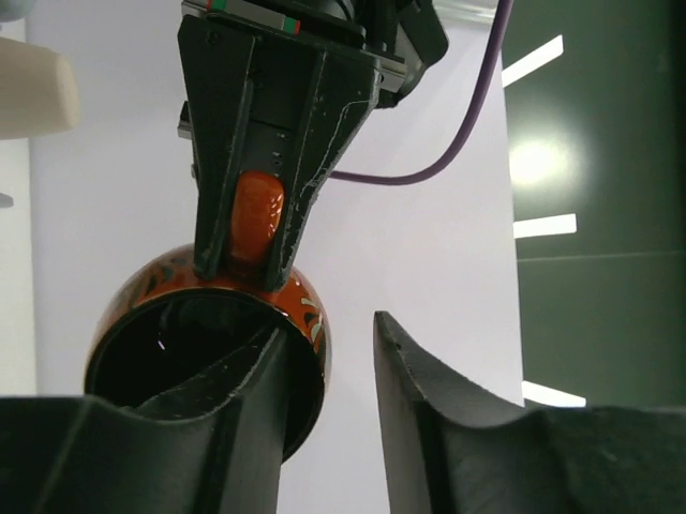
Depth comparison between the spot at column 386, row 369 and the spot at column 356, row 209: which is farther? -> spot at column 356, row 209
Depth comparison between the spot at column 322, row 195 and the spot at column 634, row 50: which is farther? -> spot at column 634, row 50
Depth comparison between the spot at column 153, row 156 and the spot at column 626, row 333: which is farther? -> spot at column 626, row 333
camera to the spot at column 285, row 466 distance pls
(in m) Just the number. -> 0.772
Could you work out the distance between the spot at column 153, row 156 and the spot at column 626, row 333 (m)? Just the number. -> 1.903
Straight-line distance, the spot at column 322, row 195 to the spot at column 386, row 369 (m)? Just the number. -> 0.712
